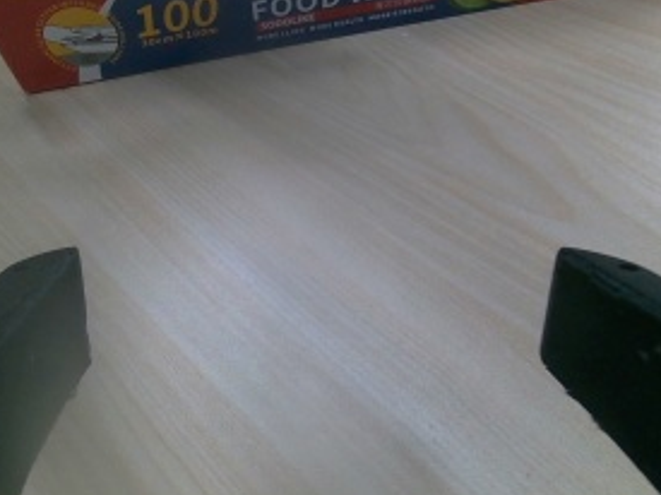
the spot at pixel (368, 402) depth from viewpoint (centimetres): 16
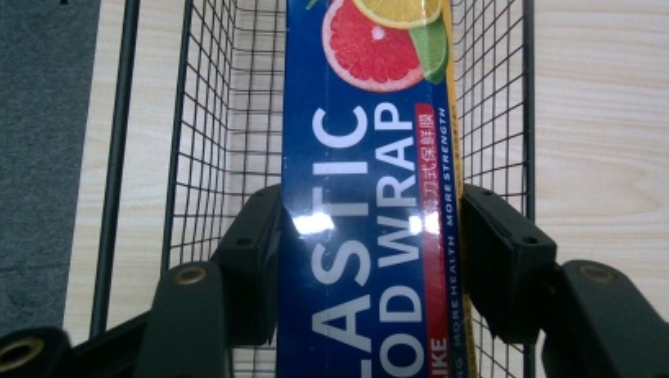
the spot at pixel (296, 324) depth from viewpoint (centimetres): 8
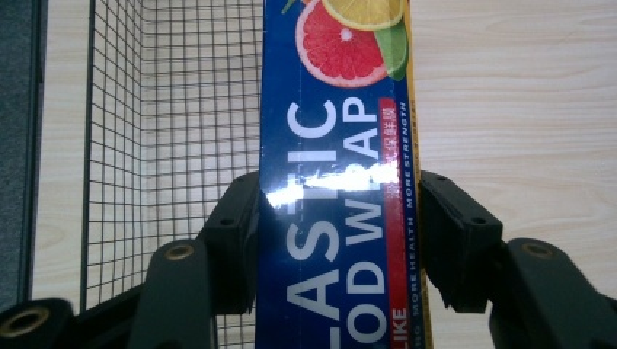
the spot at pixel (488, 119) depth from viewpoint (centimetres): 29
